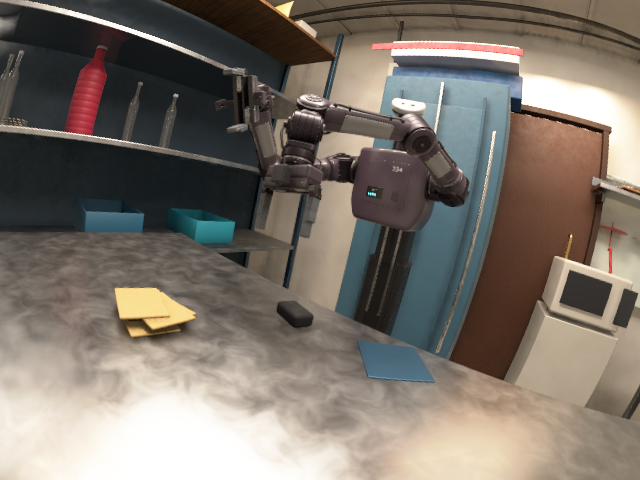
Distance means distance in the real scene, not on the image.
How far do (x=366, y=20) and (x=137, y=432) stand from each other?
130.01 inches

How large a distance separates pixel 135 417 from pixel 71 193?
74.62 inches

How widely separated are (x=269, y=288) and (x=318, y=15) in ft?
9.766

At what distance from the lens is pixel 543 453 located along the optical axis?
258 mm

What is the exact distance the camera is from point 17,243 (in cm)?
51.9

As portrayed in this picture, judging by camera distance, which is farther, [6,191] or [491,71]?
[491,71]

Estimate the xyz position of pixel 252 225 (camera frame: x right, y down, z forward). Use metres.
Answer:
(-0.645, -0.139, 2.750)

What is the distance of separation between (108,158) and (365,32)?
2.766 m

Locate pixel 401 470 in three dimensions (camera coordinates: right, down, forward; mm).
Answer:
(93, 263, 253)

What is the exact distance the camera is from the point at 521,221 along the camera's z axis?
1.760 m

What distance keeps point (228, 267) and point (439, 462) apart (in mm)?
757

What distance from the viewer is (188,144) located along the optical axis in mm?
2046

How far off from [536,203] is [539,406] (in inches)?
71.92

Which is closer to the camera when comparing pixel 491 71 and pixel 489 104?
pixel 489 104

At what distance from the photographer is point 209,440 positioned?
25.0cm

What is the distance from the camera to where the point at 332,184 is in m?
2.874

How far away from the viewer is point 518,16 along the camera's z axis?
58.67 inches

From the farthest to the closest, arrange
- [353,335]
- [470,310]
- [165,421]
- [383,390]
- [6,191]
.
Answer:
1. [470,310]
2. [6,191]
3. [353,335]
4. [383,390]
5. [165,421]

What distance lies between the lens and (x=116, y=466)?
16.9cm

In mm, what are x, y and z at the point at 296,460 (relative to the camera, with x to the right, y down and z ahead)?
(-25, 237, 253)

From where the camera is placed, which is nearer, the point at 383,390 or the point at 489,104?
the point at 383,390

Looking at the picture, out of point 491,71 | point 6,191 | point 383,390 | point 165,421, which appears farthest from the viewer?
point 491,71

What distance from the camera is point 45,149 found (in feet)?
3.865
